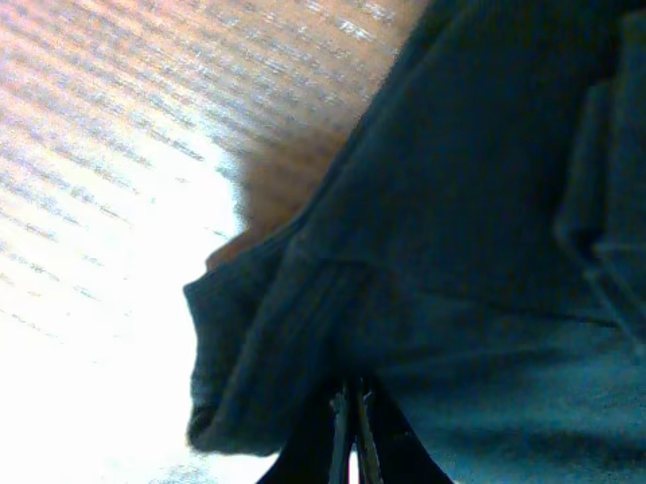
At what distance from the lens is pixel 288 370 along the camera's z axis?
95 mm

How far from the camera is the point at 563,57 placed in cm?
7.2

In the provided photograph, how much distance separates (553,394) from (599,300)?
0.078ft

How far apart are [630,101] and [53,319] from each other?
0.400ft

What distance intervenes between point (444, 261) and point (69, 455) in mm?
102

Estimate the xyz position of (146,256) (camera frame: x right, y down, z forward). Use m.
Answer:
(-0.036, 0.003, 0.092)

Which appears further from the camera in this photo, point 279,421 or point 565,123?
point 279,421

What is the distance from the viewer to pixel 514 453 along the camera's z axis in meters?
0.100

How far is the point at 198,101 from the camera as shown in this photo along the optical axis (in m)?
0.082

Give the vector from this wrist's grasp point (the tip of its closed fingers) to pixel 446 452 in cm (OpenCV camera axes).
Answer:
(2.4, 1.6, 0.7)

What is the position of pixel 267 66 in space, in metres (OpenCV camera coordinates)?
(-0.010, -0.031, 0.079)

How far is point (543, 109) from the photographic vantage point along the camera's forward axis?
75 millimetres

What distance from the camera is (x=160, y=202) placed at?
8.9cm

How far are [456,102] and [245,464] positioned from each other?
0.314 feet

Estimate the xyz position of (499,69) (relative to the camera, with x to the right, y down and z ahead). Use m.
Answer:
(0.031, -0.030, 0.074)

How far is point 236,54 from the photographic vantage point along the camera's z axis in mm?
79

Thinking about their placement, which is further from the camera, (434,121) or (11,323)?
(11,323)

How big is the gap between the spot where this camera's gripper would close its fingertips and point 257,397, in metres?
0.020

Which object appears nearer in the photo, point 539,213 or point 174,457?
point 539,213

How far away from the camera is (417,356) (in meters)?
0.091

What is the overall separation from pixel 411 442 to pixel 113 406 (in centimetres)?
7.5

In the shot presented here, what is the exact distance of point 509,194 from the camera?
80mm

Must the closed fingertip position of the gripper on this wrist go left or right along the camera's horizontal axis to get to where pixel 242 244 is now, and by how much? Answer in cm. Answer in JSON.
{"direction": "left", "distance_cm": 2.2}

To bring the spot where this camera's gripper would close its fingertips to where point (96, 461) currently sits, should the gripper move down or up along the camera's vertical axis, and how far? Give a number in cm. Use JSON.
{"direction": "down", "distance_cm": 2.0}

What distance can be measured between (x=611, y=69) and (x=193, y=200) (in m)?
0.080
